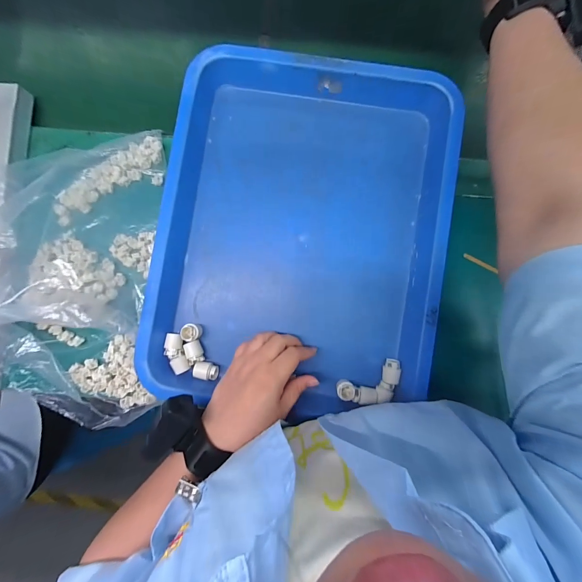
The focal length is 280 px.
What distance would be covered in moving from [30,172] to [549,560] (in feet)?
1.976

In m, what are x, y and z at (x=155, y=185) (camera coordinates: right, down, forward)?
(-0.181, -0.141, 0.375)

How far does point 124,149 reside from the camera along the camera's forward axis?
1.207 feet

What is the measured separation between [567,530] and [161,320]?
370 mm

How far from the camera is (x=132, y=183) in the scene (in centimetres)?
37.8

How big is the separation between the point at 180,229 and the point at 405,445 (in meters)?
0.334

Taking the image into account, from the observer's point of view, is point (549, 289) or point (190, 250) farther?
point (190, 250)

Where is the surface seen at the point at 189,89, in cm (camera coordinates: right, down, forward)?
(-12.2, -24.4, 34.1)

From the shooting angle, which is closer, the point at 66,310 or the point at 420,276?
the point at 66,310

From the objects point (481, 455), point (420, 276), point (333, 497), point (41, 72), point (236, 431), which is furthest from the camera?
point (41, 72)

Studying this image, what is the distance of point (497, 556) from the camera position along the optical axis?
118mm

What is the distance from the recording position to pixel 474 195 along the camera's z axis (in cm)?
36.8

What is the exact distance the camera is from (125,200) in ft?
1.238

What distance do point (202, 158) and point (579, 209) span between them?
0.387 m

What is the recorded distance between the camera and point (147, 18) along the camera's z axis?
41.3 cm

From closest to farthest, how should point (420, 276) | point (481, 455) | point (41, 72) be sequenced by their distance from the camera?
point (481, 455)
point (420, 276)
point (41, 72)

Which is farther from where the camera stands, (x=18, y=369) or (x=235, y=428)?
(x=18, y=369)

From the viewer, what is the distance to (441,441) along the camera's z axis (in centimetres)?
21.2

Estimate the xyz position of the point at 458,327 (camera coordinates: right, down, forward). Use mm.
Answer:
(240, 52, 403)

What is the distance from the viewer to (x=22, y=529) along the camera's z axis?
1410 millimetres

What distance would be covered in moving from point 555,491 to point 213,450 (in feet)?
0.834

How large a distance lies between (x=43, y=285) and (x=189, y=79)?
0.283 metres

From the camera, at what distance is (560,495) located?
0.476 feet
